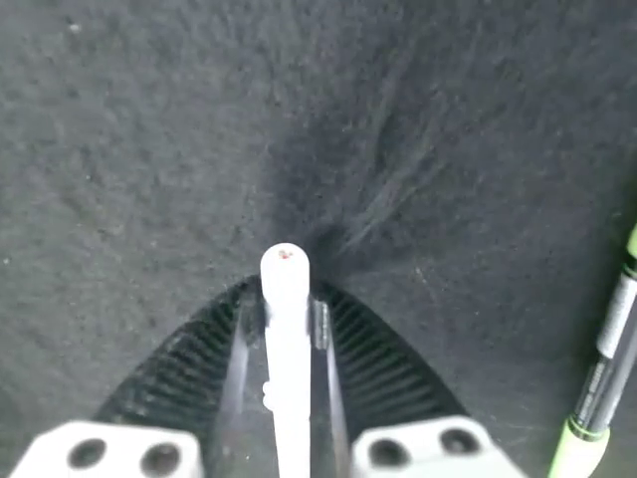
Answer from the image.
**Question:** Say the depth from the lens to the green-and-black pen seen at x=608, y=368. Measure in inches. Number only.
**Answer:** 5.3

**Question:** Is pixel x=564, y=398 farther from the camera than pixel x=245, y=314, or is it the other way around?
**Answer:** pixel x=564, y=398

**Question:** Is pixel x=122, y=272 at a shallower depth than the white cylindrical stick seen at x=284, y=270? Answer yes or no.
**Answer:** No.

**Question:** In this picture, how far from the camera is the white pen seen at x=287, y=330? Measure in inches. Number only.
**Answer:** 4.9

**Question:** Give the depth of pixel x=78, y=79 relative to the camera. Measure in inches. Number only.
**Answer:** 4.1

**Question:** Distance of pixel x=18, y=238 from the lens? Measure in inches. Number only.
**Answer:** 5.2

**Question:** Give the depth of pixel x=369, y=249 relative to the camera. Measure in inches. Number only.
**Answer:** 4.9

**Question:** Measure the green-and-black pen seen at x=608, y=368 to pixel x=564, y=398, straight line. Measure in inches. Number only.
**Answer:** 1.0

